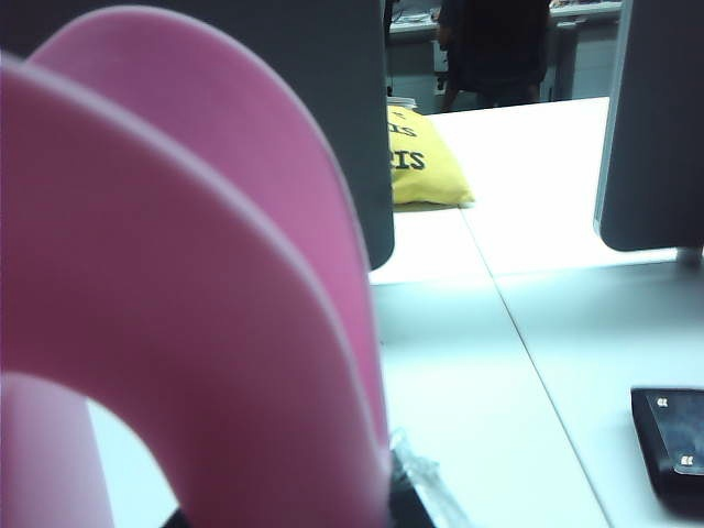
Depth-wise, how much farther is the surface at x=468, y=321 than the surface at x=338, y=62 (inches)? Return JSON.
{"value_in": 3}
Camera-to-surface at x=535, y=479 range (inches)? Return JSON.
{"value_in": 13}
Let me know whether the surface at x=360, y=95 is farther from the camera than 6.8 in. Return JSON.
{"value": true}
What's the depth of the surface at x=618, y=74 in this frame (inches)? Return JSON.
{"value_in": 17}
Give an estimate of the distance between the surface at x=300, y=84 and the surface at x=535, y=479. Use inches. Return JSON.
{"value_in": 14}
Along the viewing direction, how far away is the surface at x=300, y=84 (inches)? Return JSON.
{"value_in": 17}
